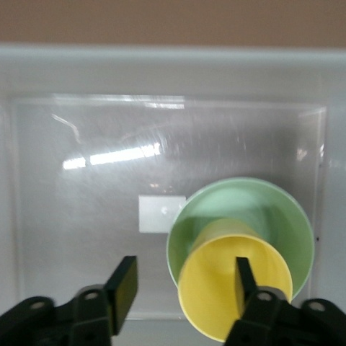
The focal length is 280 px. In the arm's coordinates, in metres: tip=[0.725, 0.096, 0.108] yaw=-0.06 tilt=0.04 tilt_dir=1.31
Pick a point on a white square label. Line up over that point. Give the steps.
White square label: pixel (159, 215)
Going straight down, the gripper lands at: (186, 268)
Gap right in the image ≈ -0.031 m
Gap up in the image ≈ 0.020 m
Image right, in the arm's axes = (cos(yaw), sin(yaw)) = (cos(-0.06), sin(-0.06)) = (0.998, -0.060)
Image up, in the arm's axes = (-sin(yaw), cos(yaw)) = (0.060, 0.998)
Move = gap right × image right + gap up × image up = -0.031 × (0.998, -0.060) + 0.020 × (0.060, 0.998) = (-0.030, 0.022) m
Goal = tip + move = (0.725, 0.096) + (-0.030, 0.022) = (0.695, 0.118) m
Length of the move = √((-0.030)² + 0.022²) = 0.037 m
Lined up before the move (within 0.02 m)? 0.037 ≥ 0.02, so no
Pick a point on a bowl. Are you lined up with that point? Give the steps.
Bowl: pixel (258, 208)
Going straight down, the gripper lands at: (186, 268)
Gap right in the image ≈ 0.065 m
Gap up in the image ≈ 0.025 m
Image right, in the arm's axes = (cos(yaw), sin(yaw)) = (cos(-0.06), sin(-0.06)) = (0.998, -0.060)
Image up, in the arm's axes = (-sin(yaw), cos(yaw)) = (0.060, 0.998)
Move = gap right × image right + gap up × image up = 0.065 × (0.998, -0.060) + 0.025 × (0.060, 0.998) = (0.066, 0.021) m
Goal = tip + move = (0.725, 0.096) + (0.066, 0.021) = (0.791, 0.117) m
Length of the move = √(0.066² + 0.021²) = 0.069 m
Lined up (within 0.02 m)? 0.069 ≥ 0.02, so no
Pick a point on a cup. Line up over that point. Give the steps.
Cup: pixel (218, 286)
Going straight down, the gripper lands at: (186, 268)
Gap right in the image ≈ 0.024 m
Gap up in the image ≈ -0.038 m
Image right, in the arm's axes = (cos(yaw), sin(yaw)) = (cos(-0.06), sin(-0.06)) = (0.998, -0.060)
Image up, in the arm's axes = (-sin(yaw), cos(yaw)) = (0.060, 0.998)
Move = gap right × image right + gap up × image up = 0.024 × (0.998, -0.060) + (-0.038) × (0.060, 0.998) = (0.022, -0.039) m
Goal = tip + move = (0.725, 0.096) + (0.022, -0.039) = (0.747, 0.057) m
Length of the move = √(0.022² + (-0.039)²) = 0.045 m
Lined up before the move (within 0.02 m)? 0.045 ≥ 0.02, so no
